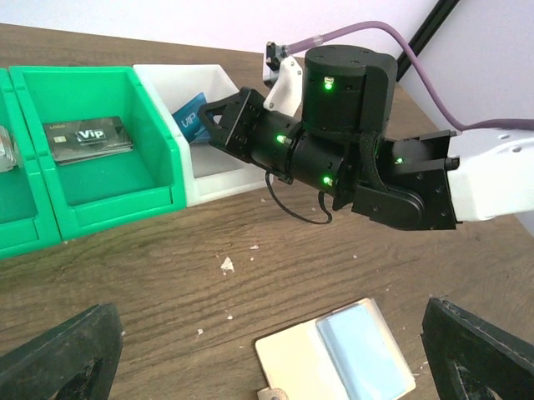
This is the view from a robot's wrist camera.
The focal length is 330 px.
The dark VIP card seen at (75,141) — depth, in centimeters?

around 37.9 cm

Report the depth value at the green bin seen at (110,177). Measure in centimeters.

around 37.6 cm

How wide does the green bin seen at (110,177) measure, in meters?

around 0.124 m

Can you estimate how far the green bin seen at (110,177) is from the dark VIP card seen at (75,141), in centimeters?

around 6.0 cm

